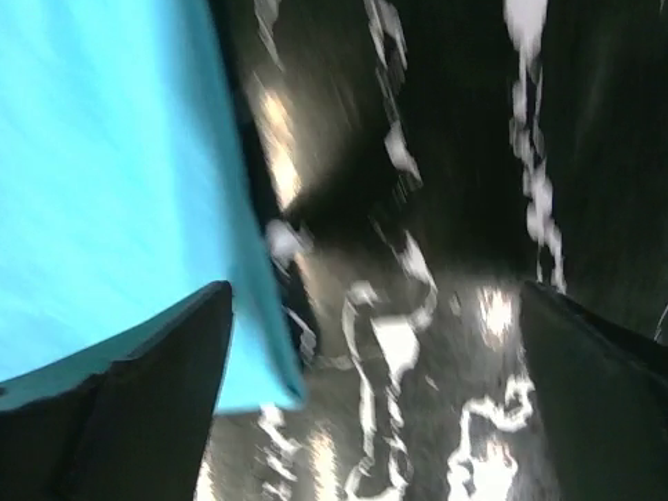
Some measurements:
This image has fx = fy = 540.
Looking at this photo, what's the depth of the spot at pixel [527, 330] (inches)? 5.7 inches
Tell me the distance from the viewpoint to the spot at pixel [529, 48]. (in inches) 5.2 inches
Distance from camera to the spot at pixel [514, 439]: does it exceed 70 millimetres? yes
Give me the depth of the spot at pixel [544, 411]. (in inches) 5.2 inches
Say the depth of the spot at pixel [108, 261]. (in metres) 0.183 metres
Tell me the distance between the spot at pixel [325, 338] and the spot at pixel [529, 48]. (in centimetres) 10.9 centimetres
